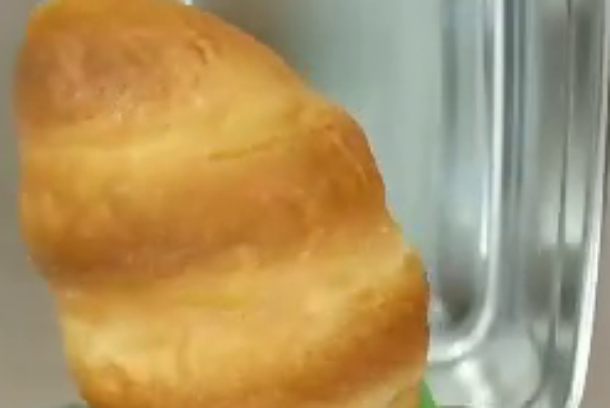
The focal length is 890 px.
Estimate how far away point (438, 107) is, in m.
0.258
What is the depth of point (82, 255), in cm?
9.5
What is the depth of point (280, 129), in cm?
9.7
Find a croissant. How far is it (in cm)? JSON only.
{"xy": [218, 283], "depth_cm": 9.3}
